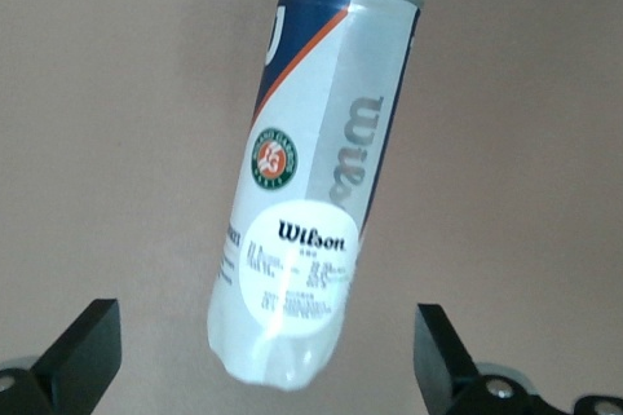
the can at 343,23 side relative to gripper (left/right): right
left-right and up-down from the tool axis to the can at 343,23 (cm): 3 to the right, then 11 up
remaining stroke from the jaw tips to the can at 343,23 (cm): 7
